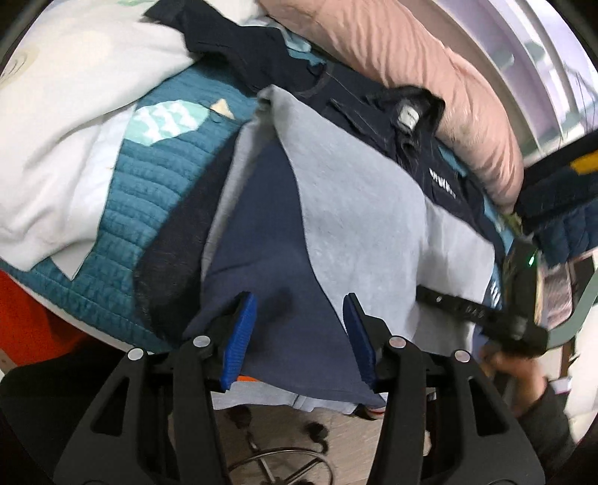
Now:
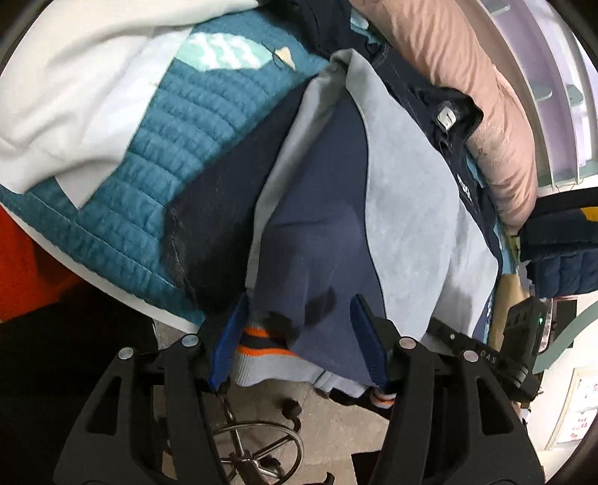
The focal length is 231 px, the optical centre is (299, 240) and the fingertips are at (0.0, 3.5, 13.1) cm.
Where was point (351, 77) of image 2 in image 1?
[275, 115]
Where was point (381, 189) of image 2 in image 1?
[320, 217]
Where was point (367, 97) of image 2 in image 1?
[291, 130]
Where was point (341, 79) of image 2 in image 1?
[268, 118]
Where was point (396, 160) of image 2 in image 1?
[333, 183]
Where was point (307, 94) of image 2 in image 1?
[238, 142]
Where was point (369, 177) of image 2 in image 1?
[304, 209]
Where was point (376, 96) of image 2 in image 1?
[301, 127]
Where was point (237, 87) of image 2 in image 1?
[178, 154]
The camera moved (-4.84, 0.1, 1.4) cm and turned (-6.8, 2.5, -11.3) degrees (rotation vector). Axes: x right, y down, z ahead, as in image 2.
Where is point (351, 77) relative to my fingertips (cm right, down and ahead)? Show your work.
In image 1: (275, 115)
Lens distortion: too large to triangulate
Estimated depth ≈ 14.5 cm
Right of the camera ≈ 4.1 cm
Down from the camera ≈ -12.8 cm
From the fingertips = (right, down, depth) − fingertips = (4.1, -12.8, 14.5) − (0.0, 3.5, 13.1) = (4.1, -16.3, 1.4) cm
Between the fingers? no
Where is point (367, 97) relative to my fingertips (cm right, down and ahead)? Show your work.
In image 1: (291, 130)
Lens distortion: too large to triangulate
Estimated depth ≈ 14.3 cm
Right of the camera ≈ 5.1 cm
Down from the camera ≈ -10.7 cm
From the fingertips = (right, down, depth) − fingertips = (5.1, -10.7, 14.3) − (0.0, 3.5, 13.1) = (5.1, -14.2, 1.2) cm
Between the fingers? no
